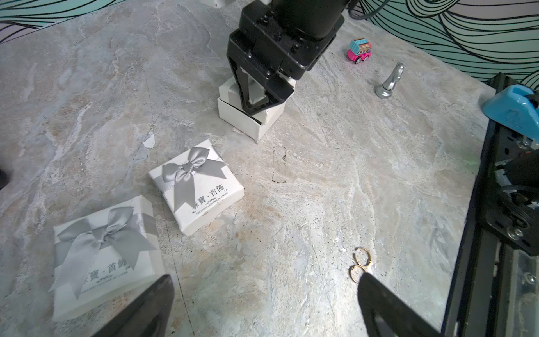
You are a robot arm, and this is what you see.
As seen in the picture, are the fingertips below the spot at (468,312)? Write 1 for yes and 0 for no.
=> 0
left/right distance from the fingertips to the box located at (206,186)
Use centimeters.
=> Left 6.3 cm
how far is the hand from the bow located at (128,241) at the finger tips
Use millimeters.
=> 140 mm
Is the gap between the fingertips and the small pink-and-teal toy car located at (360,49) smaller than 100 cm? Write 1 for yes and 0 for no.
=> 1
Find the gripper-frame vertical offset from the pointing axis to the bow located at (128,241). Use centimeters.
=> Down 3.8 cm
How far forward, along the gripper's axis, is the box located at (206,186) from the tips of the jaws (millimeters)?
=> 110 mm
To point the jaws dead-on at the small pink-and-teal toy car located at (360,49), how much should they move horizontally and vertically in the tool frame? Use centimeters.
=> Right 18.4 cm, then up 12.0 cm
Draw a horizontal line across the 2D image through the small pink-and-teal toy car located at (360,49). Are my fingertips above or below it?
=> Below
